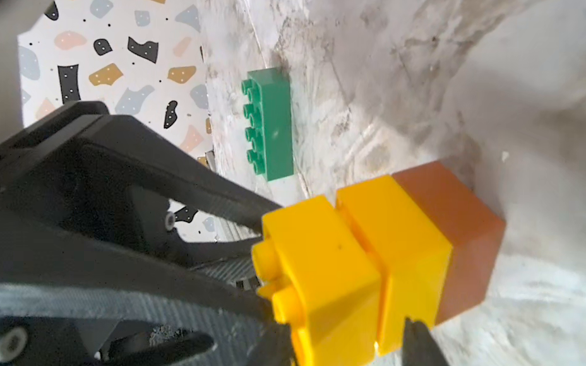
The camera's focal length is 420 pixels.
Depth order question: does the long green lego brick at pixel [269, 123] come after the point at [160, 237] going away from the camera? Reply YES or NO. YES
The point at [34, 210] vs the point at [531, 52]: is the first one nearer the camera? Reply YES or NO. NO
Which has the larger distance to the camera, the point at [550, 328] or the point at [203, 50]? The point at [203, 50] is the more distant one.
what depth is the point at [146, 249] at 165 millimetres or so.
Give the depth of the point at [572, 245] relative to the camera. Roughly 98 millimetres from the viewpoint.
